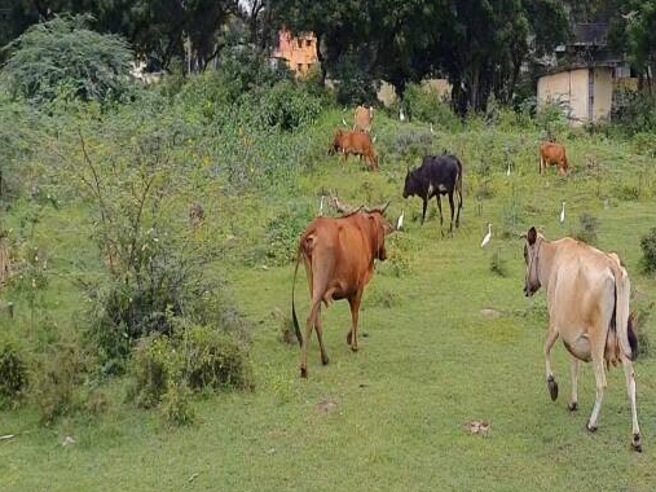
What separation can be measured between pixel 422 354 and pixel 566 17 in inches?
942

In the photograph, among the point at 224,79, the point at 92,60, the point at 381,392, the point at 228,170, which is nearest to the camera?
the point at 381,392

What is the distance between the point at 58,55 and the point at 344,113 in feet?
24.3

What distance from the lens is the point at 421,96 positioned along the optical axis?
1073 inches

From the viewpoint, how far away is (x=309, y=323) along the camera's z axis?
8140 mm

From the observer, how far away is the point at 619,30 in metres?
31.0

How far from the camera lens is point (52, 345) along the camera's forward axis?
7980mm

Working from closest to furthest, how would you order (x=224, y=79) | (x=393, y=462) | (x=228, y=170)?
1. (x=393, y=462)
2. (x=228, y=170)
3. (x=224, y=79)

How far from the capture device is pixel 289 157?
61.2ft

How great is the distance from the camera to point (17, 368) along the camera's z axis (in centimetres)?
757

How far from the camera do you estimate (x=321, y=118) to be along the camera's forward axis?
2454 cm

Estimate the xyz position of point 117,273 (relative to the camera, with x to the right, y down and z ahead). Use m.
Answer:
(-1.84, 0.24, 8.36)

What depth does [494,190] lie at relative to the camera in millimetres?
17689

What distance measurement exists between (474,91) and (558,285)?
2478 centimetres

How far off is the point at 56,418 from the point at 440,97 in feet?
79.9

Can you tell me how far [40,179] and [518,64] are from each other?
23.5m

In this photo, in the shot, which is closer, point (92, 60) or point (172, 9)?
point (92, 60)

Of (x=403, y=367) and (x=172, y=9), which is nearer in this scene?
(x=403, y=367)

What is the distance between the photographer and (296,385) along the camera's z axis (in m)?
7.90

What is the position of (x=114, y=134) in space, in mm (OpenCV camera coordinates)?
(-2235, -1176, 9970)

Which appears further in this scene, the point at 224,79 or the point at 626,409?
the point at 224,79

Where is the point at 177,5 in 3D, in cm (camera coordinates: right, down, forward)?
(-477, -764, 3002)

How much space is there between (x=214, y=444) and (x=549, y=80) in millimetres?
28818
